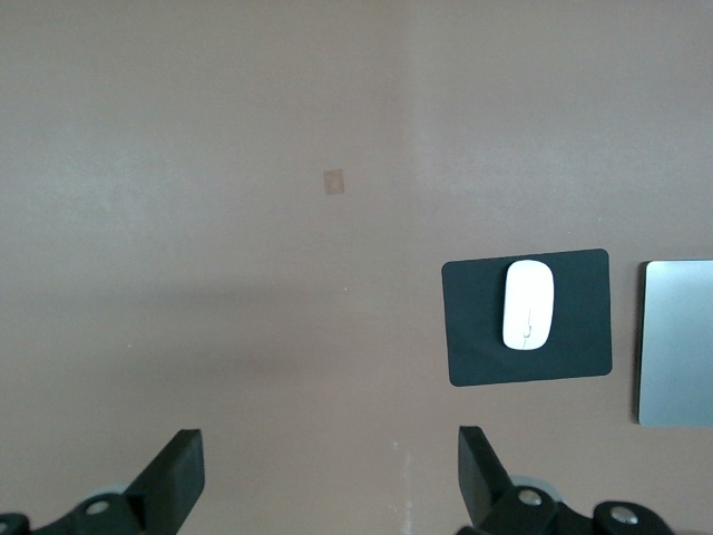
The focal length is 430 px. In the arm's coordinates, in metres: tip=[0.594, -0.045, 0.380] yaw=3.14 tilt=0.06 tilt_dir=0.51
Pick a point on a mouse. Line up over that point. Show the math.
Mouse: at (528, 311)
Going straight down, the gripper lands at: (367, 285)
Offset right in the image ~ 0.197 m
Offset up in the image ~ -0.033 m
Image right, in the arm's axes = (cos(yaw), sin(yaw)) = (cos(3.14), sin(3.14)) = (-1.000, 0.002)
Image up, in the arm's axes = (-sin(yaw), cos(yaw)) = (-0.002, -1.000)
Move = offset right * image right + offset up * image up = 0.197 * (-1.000, 0.002) + (-0.033) * (-0.002, -1.000) = (-0.197, 0.033) m
New position = tip + move = (0.594, -0.045) + (-0.197, 0.033) = (0.397, -0.012) m
Length of the move = sqrt((-0.197)**2 + 0.033**2) = 0.200 m
Lined up before the move (within 0.02 m)? 0.200 >= 0.02, so no
